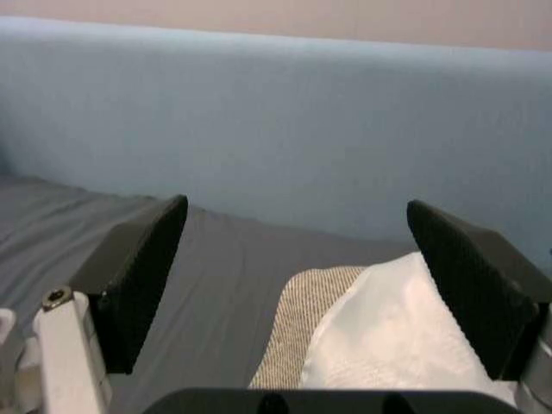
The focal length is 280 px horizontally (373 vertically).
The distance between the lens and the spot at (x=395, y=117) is 68 centimetres.
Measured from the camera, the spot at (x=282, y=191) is 75 centimetres away.
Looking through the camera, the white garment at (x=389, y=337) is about 33 centimetres away.
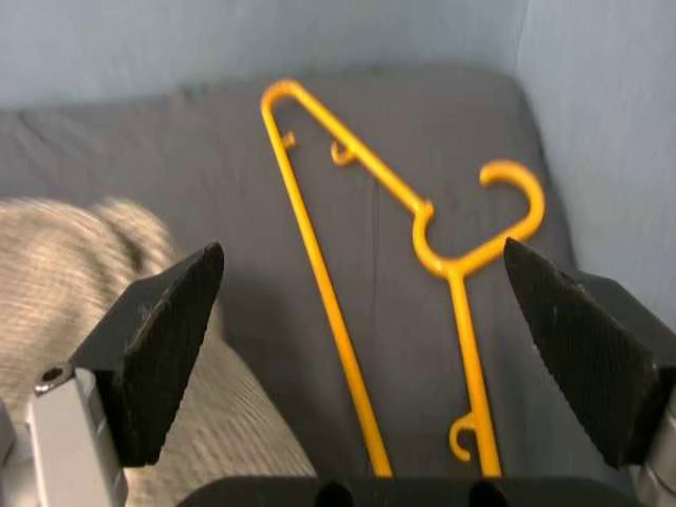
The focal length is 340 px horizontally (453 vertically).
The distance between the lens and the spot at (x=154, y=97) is 48 centimetres.
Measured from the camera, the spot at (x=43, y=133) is 48 centimetres away.
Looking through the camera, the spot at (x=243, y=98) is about 44 centimetres away.
